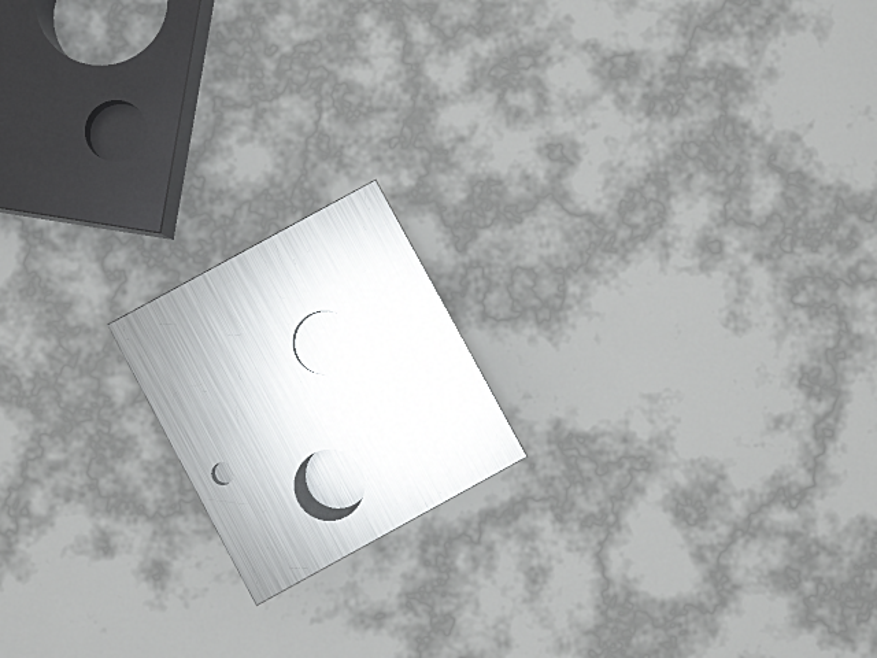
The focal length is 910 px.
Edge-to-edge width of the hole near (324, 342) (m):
0.019 m
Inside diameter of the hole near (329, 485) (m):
0.021 m
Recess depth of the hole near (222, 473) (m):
0.005 m
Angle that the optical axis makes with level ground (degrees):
88°
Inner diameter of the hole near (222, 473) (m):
0.007 m
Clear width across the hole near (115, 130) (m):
0.020 m
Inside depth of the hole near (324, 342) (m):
0.006 m
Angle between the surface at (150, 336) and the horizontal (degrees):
0°
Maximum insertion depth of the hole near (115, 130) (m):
0.005 m
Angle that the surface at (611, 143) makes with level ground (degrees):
0°
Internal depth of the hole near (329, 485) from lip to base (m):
0.025 m
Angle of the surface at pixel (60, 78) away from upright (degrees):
90°
